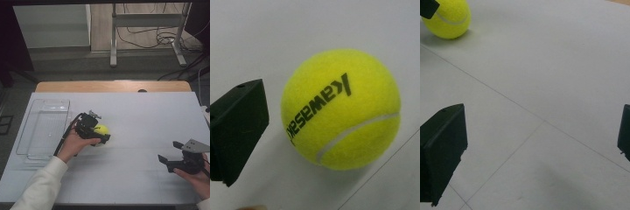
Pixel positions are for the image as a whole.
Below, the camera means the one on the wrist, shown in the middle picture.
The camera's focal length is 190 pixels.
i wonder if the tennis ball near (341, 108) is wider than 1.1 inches Yes
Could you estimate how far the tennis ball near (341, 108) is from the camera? ~7.6 centimeters
